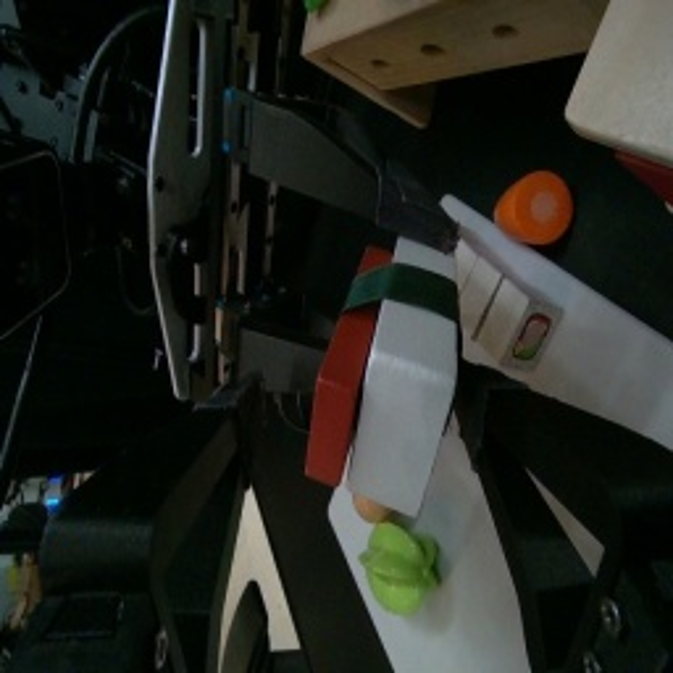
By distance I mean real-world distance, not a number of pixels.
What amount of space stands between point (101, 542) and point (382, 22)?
0.25m

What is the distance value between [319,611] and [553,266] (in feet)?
1.13

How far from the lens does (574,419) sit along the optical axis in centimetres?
9.7

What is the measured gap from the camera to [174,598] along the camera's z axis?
10.1cm

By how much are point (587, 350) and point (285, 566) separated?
0.41 meters

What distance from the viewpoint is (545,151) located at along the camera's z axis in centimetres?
27.3

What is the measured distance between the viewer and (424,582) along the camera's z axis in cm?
27.7

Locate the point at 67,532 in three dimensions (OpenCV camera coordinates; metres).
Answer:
(-0.047, 0.025, 0.071)

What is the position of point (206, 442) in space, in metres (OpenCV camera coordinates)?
(-0.030, 0.018, 0.096)

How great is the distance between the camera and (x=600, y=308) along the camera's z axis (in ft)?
0.76

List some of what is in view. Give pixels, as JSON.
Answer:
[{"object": "sushi", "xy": [395, 395]}]

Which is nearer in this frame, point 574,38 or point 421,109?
point 574,38

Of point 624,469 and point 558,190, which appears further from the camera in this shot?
point 558,190

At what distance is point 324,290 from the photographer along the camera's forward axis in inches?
20.26

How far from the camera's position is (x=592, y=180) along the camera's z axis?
244mm

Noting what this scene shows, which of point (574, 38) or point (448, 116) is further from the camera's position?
point (448, 116)

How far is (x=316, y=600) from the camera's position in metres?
0.44

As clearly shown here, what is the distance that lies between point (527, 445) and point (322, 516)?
0.38 metres
